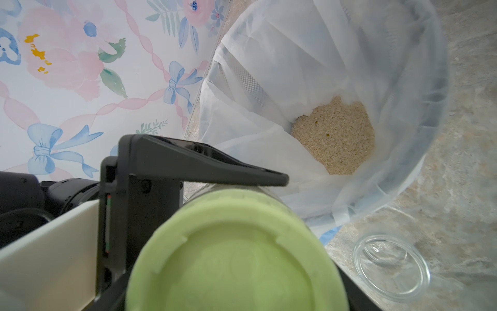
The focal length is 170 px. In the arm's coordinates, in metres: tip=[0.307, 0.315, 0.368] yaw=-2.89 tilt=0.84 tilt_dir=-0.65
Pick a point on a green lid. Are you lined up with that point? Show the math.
Green lid: pixel (234, 258)
Going straight down, the gripper lands at: (329, 203)
Gap right in the image ≈ 0.021 m (measured in the arm's xy plane; from this camera angle, the point appears left of the landing spot)
Gap up in the image ≈ 0.012 m (measured in the arm's xy plane; from this camera angle, the point appears below the landing spot)
Image right, in the arm's axes = (cos(yaw), sin(yaw)) = (cos(-2.89), sin(-2.89)) = (-0.969, -0.249)
Image up, in the arm's axes = (-sin(yaw), cos(yaw)) = (0.249, -0.969)
Move = gap right * image right + gap up * image up = 0.021 * (-0.969, -0.249) + 0.012 * (0.249, -0.969) = (-0.017, -0.017) m
Target = tip + move = (0.307, 0.315) + (-0.017, -0.017) = (0.290, 0.298) m
Length of the move = sqrt((-0.017)^2 + (-0.017)^2) = 0.024 m
Lined up (within 0.02 m)? 0.024 >= 0.02, so no
